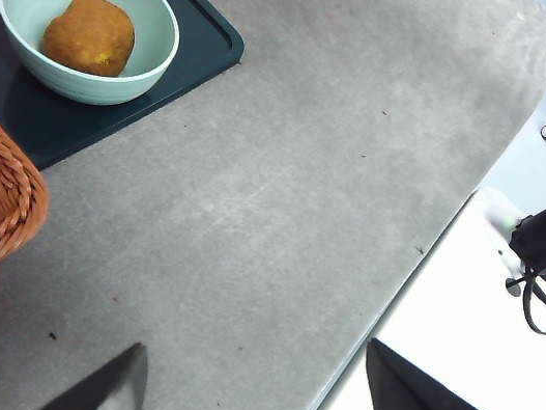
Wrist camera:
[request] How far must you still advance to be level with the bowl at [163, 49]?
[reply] 28.5 centimeters
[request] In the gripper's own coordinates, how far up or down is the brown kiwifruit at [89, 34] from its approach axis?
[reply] 9.0 centimeters up
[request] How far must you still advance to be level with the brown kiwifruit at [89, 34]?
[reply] 25.7 centimeters
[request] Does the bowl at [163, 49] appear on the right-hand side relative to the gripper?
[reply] Nope
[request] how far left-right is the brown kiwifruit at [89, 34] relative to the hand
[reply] 12.0 centimeters to the left
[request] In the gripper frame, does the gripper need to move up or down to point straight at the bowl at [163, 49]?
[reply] Up
